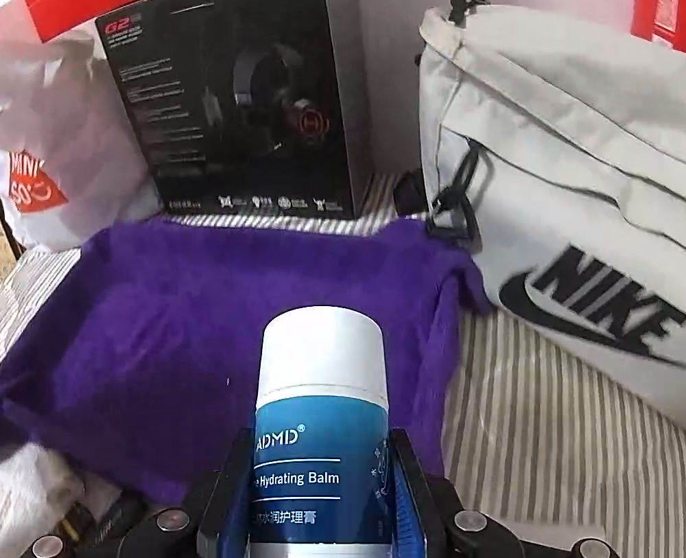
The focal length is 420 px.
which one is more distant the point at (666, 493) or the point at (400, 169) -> The point at (400, 169).
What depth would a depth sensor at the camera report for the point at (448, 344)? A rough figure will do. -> 23 centimetres.
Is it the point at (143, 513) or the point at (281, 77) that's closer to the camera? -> The point at (143, 513).
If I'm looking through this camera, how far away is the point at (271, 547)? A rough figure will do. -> 8 centimetres.
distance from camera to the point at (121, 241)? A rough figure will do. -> 36 centimetres.
